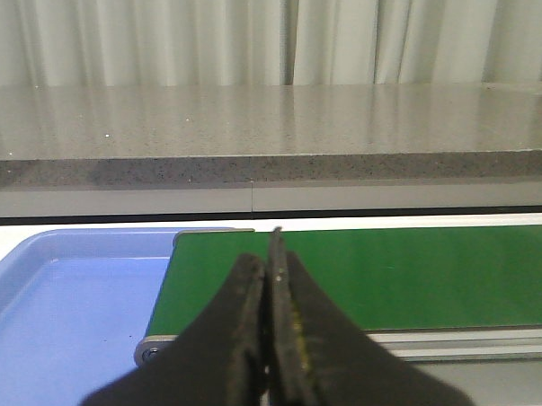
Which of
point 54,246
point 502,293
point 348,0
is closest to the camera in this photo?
point 502,293

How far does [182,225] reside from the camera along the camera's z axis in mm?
601

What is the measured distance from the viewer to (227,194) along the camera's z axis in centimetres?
60.7

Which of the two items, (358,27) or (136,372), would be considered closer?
(136,372)

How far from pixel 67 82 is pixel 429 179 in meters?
0.930

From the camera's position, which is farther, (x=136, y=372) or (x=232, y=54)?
(x=232, y=54)

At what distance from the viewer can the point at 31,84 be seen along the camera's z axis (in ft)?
3.640

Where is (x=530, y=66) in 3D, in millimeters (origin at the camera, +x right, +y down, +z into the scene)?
(703, -369, 1193)

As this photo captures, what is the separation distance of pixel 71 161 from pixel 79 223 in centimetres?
9.1

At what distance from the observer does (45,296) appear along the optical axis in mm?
452

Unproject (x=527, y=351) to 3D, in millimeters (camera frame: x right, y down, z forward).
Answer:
(178, 103, 316)

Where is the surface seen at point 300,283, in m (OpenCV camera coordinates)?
(0.006, 0.017, 0.097)

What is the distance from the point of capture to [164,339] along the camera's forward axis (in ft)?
0.990

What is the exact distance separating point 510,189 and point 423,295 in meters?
0.372

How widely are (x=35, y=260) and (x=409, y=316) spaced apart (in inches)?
15.63

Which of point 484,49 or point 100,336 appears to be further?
point 484,49

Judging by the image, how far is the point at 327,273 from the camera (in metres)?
0.373

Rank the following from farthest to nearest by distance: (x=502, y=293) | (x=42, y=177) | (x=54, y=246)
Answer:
(x=42, y=177) → (x=54, y=246) → (x=502, y=293)

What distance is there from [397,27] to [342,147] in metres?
0.673

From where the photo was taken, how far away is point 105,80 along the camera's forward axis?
1.117 metres

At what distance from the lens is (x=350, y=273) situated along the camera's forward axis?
1.222ft

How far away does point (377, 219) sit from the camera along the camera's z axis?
0.620 m

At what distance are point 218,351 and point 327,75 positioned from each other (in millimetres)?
1183
